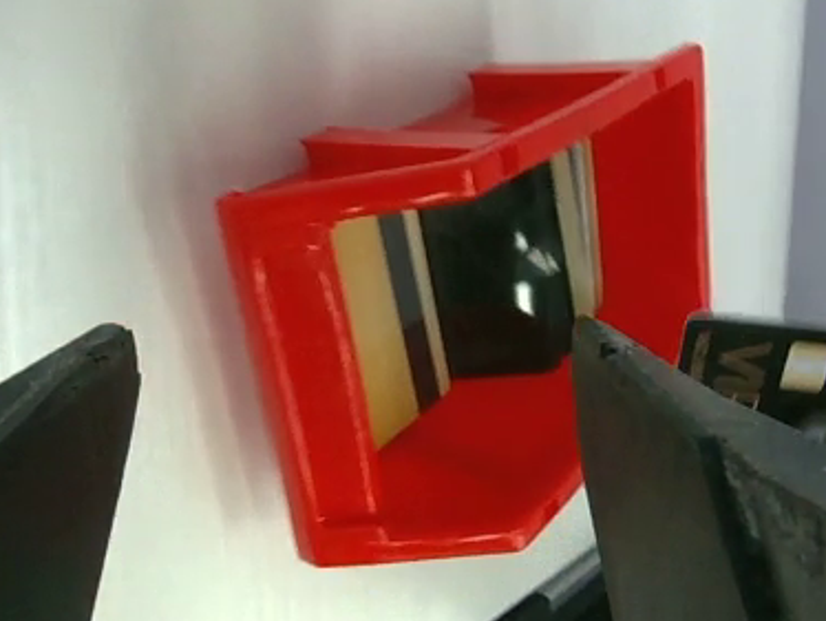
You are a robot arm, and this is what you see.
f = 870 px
Report fingertip-to-red box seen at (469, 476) range. Report lengths in cm. Answer: 14.5 centimeters
Fingertips: closer than 21 centimeters to the black credit card? Answer: yes
